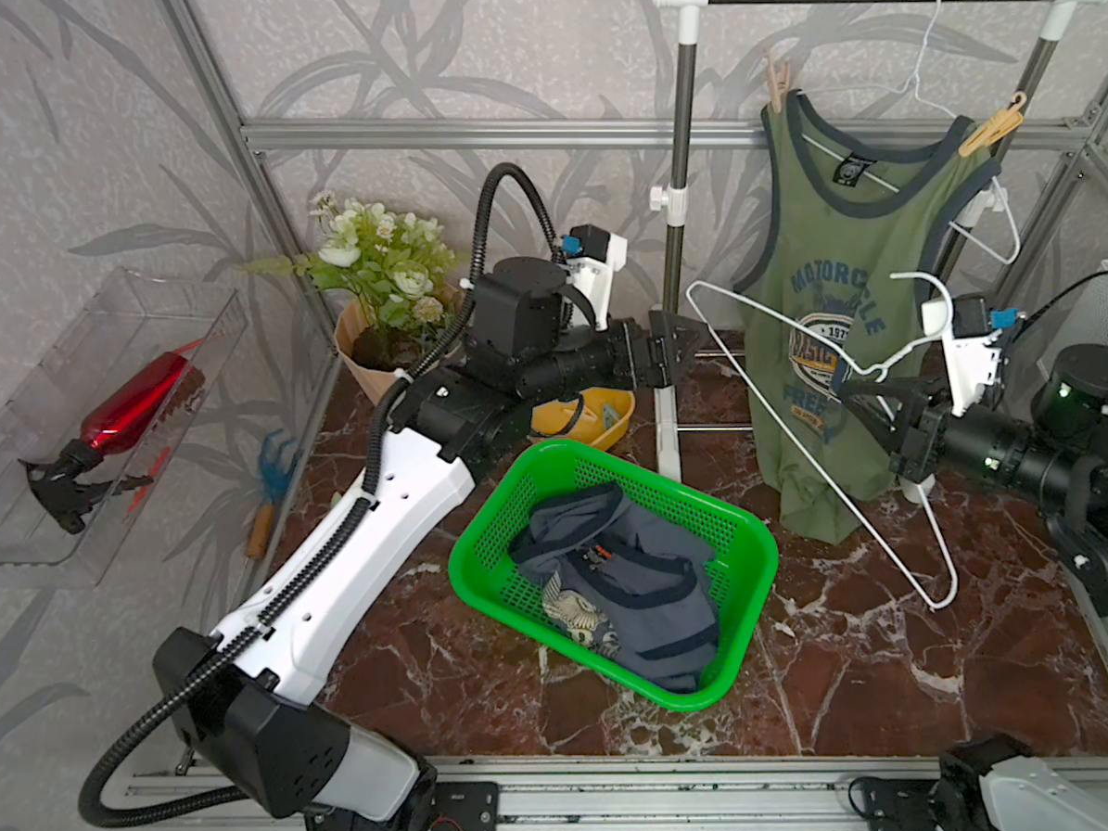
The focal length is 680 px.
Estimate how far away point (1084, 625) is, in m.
0.899
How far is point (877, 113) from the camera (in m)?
0.970
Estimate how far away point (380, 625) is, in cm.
89.1
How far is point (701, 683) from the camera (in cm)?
80.3
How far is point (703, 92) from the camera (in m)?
0.942
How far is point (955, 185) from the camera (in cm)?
69.5
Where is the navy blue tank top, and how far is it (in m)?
(636, 586), 0.814 m
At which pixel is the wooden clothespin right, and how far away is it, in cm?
(1006, 121), 64.6 cm
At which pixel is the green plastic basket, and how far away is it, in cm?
(741, 547), 88.5 cm
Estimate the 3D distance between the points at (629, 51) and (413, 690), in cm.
86.1
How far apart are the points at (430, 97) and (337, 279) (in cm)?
28.2
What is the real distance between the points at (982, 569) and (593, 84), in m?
0.852
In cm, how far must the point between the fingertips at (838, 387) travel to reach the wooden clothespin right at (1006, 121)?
30.6
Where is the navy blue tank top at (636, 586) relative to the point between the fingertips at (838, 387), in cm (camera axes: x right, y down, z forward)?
-17.9, 23.6, 20.2
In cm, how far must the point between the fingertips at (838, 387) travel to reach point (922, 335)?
9.6
